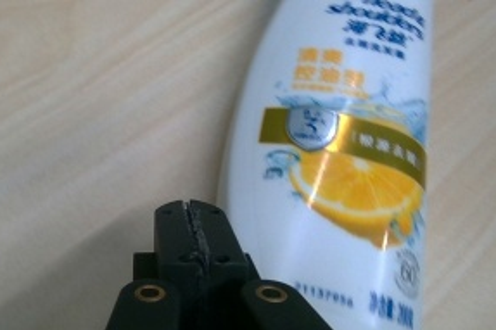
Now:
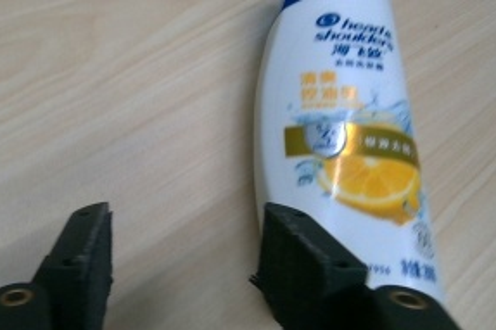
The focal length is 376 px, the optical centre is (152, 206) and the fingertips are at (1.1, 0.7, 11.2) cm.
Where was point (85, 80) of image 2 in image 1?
[64, 82]
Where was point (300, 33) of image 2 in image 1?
[311, 2]
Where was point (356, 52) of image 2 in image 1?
[375, 33]
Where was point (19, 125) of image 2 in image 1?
out of view
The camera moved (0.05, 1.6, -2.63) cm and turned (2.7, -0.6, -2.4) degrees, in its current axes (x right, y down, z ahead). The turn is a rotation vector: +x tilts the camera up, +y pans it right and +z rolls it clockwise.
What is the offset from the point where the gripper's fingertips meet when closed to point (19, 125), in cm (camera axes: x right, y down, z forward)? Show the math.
Match in image 1: out of view, so can't triangulate
Depth ~ 15.4 cm
Right of the camera = (x - centre x) * depth / focal length = (19 - 152) * 15.4 / 376 = -5.4 cm
Down from the camera = (y - centre y) * depth / focal length = (125 - 206) * 15.4 / 376 = -3.3 cm
Offset = (right, down, depth) - fingertips = (-5.4, -3.3, 15.4) - (1.1, 0.7, 11.2) = (-6.5, -4.0, 4.2) cm
Between the fingers? no
